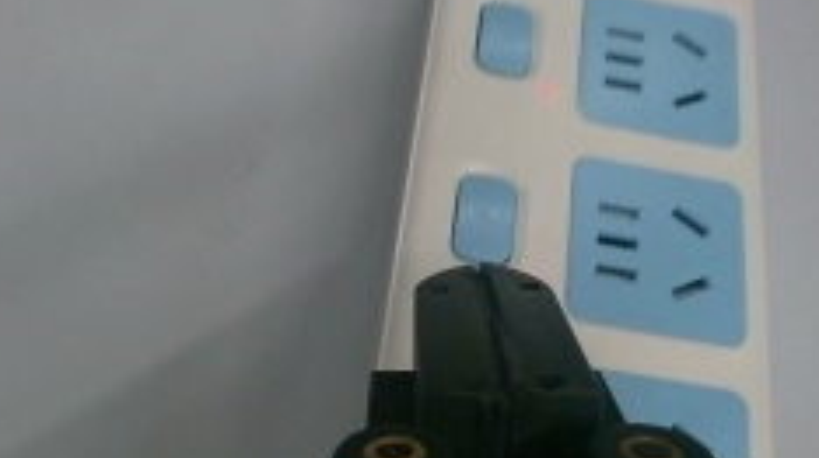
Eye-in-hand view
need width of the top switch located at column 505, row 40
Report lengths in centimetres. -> Roughly 1.2 centimetres.
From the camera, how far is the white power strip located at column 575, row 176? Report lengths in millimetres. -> The depth is 145 millimetres.
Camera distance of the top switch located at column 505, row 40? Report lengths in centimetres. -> Depth: 15.5 centimetres.
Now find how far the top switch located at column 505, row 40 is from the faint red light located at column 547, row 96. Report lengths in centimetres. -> I get 1.5 centimetres.
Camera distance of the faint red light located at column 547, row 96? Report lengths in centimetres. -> Depth: 15.1 centimetres.
